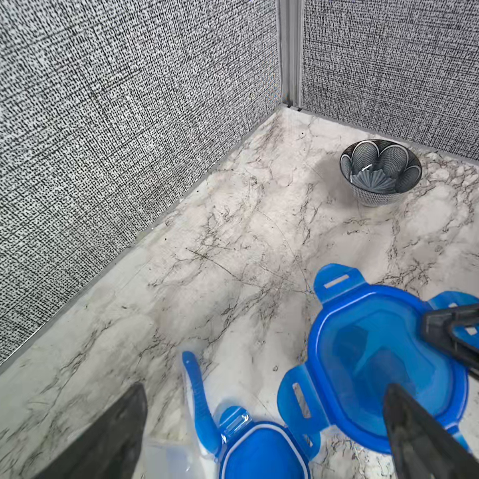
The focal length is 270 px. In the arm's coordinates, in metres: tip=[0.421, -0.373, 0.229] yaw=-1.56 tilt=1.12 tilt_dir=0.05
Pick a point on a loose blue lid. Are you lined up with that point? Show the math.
Loose blue lid: pixel (260, 452)
Going straight down, the gripper lands at: (274, 438)
Gap right in the picture ≈ -0.013 m
Gap up in the picture ≈ -0.011 m
Picture right, in the arm's axes = (cos(yaw), sin(yaw)) = (cos(-1.56), sin(-1.56)) = (0.011, -1.000)
Picture up, in the arm's axes = (-sin(yaw), cos(yaw)) = (1.000, 0.011)
Move = gap right * picture right + gap up * picture up = -0.013 * (0.011, -1.000) + (-0.011) * (1.000, 0.011) = (-0.011, 0.013) m
New position = tip + move = (0.421, -0.373) + (-0.011, 0.013) = (0.410, -0.360) m
Length of the move = sqrt((-0.011)^2 + 0.013^2) = 0.017 m
Lined up (within 0.02 m)? 0.017 < 0.02, so yes
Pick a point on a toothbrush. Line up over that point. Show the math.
Toothbrush: pixel (198, 398)
Going straight down, the gripper lands at: (274, 438)
Gap right in the picture ≈ -0.079 m
Gap up in the picture ≈ 0.033 m
Picture right, in the arm's axes = (cos(yaw), sin(yaw)) = (cos(-1.56), sin(-1.56)) = (0.011, -1.000)
Picture up, in the arm's axes = (-sin(yaw), cos(yaw)) = (1.000, 0.011)
Move = gap right * picture right + gap up * picture up = -0.079 * (0.011, -1.000) + 0.033 * (1.000, 0.011) = (0.032, 0.079) m
New position = tip + move = (0.421, -0.373) + (0.032, 0.079) = (0.453, -0.294) m
Length of the move = sqrt(0.032^2 + 0.079^2) = 0.085 m
Lined up before moving (within 0.02 m)? 0.085 >= 0.02, so no
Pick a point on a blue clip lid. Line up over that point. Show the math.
Blue clip lid: pixel (385, 365)
Going straight down, the gripper lands at: (274, 438)
Gap right in the picture ≈ 0.068 m
Gap up in the picture ≈ 0.023 m
Picture right, in the arm's axes = (cos(yaw), sin(yaw)) = (cos(-1.56), sin(-1.56)) = (0.011, -1.000)
Picture up, in the arm's axes = (-sin(yaw), cos(yaw)) = (1.000, 0.011)
Move = gap right * picture right + gap up * picture up = 0.068 * (0.011, -1.000) + 0.023 * (1.000, 0.011) = (0.024, -0.068) m
New position = tip + move = (0.421, -0.373) + (0.024, -0.068) = (0.445, -0.441) m
Length of the move = sqrt(0.024^2 + (-0.068)^2) = 0.072 m
Lined up before moving (within 0.02 m)? 0.072 >= 0.02, so no
